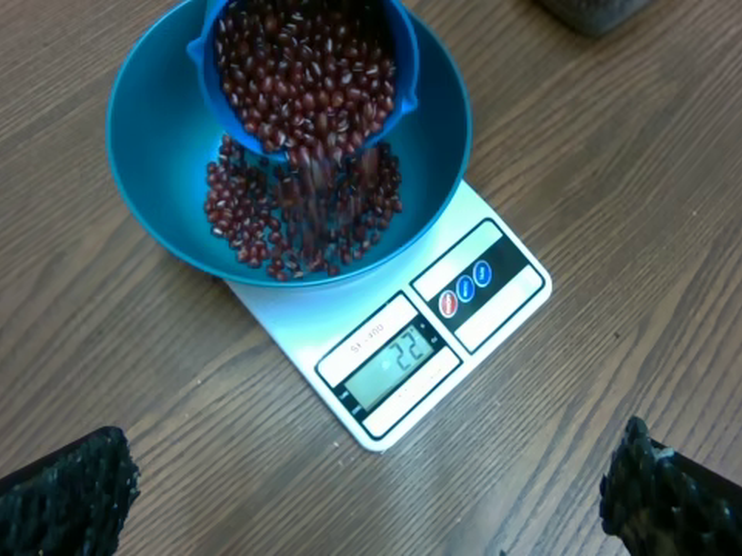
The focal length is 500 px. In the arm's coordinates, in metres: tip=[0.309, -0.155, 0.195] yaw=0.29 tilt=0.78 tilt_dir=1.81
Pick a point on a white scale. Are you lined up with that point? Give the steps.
White scale: at (385, 334)
Where the gripper would land if it went straight down: (359, 449)
Offset right in the image ≈ 0.014 m
Offset up in the image ≈ 0.064 m
Image right, in the arm's axes = (cos(yaw), sin(yaw)) = (cos(0.29), sin(0.29)) = (0.958, 0.286)
Image up, in the arm's axes = (-sin(yaw), cos(yaw)) = (-0.286, 0.958)
Move = offset right · image right + offset up · image up = 0.014 · (0.958, 0.286) + 0.064 · (-0.286, 0.958) = (-0.005, 0.065) m
Target = tip + move = (0.309, -0.155) + (-0.005, 0.065) = (0.304, -0.090) m
Distance to move = √((-0.005)² + 0.065²) = 0.065 m
Lined up (within 0.02 m)? 0.065 ≥ 0.02, so no
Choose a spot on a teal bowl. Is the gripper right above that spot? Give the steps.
Teal bowl: at (163, 125)
Where the gripper would land if it went straight down: (359, 449)
Offset right in the image ≈ -0.109 m
Offset up in the image ≈ 0.162 m
Image right, in the arm's axes = (cos(yaw), sin(yaw)) = (cos(0.29), sin(0.29)) = (0.958, 0.286)
Image up, in the arm's axes = (-sin(yaw), cos(yaw)) = (-0.286, 0.958)
Move = offset right · image right + offset up · image up = -0.109 · (0.958, 0.286) + 0.162 · (-0.286, 0.958) = (-0.151, 0.124) m
Target = tip + move = (0.309, -0.155) + (-0.151, 0.124) = (0.158, -0.031) m
Distance to move = √((-0.151)² + 0.124²) = 0.195 m
Lined up (within 0.02 m)? 0.195 ≥ 0.02, so no
